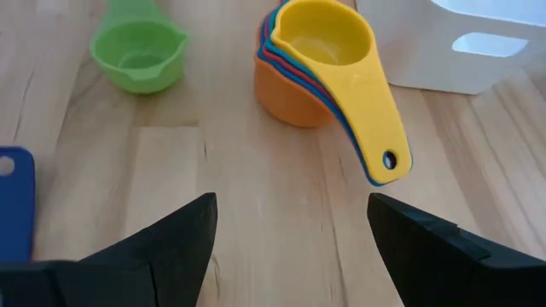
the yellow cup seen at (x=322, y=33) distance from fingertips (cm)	14.2
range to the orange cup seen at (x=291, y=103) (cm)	19.3
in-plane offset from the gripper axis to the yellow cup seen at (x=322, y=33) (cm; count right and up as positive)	(+2.7, +6.9)
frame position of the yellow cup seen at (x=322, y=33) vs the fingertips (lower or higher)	higher
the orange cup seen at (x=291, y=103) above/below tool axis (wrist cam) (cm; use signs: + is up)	+2.2
